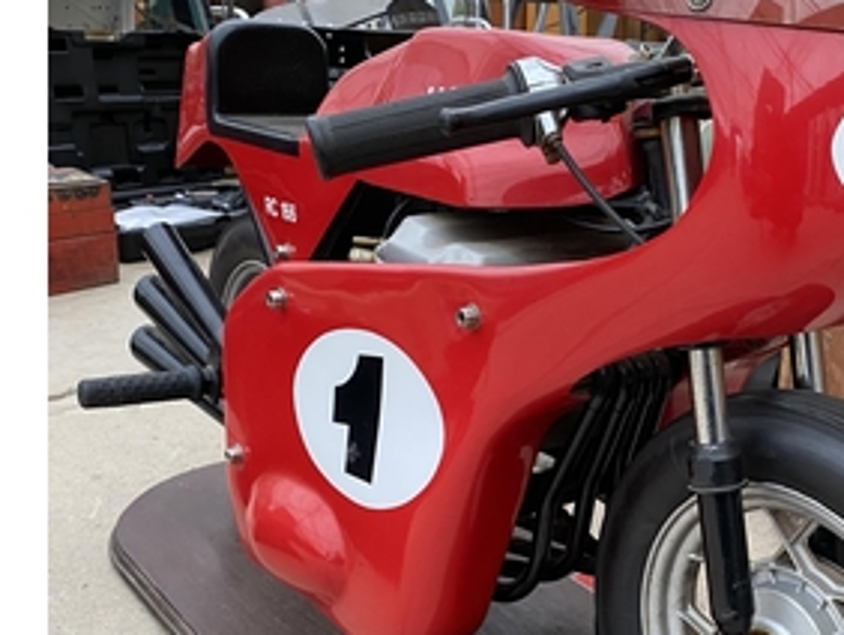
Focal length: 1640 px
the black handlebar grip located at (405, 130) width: 0.040 m
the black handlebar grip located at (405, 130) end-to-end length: 0.150 m
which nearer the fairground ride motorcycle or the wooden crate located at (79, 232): The fairground ride motorcycle
